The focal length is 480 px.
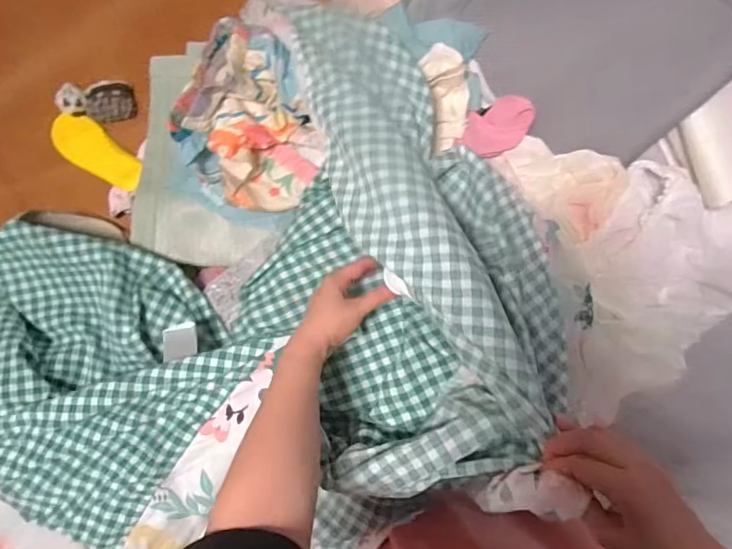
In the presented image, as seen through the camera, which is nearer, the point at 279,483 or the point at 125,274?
the point at 279,483

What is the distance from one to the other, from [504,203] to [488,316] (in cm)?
19.4

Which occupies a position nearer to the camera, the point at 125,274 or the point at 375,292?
the point at 375,292

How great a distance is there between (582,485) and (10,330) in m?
0.744

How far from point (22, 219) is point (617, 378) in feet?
2.829

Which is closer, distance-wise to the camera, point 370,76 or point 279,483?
point 279,483

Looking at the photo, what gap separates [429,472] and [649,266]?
40.3 centimetres

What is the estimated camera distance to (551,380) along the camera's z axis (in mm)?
549

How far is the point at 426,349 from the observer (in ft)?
1.865

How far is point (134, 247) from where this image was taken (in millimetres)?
705

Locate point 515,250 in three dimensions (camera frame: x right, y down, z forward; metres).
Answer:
(0.185, -0.031, 0.617)

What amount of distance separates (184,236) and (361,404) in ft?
1.279

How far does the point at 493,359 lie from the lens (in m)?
0.467

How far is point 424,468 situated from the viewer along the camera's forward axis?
0.486 metres

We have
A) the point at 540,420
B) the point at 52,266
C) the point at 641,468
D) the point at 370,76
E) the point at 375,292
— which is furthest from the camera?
the point at 52,266

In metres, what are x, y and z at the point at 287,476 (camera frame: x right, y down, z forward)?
(-0.068, 0.172, 0.404)

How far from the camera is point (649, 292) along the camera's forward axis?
0.664m

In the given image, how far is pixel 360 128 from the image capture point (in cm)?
56.2

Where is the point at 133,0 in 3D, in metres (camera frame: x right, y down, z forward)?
(-0.440, -0.519, 0.870)

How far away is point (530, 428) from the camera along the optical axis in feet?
1.503

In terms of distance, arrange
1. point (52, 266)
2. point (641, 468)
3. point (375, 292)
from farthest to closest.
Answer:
point (52, 266)
point (375, 292)
point (641, 468)

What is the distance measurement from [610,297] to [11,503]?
0.832 meters

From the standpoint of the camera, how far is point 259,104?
691mm
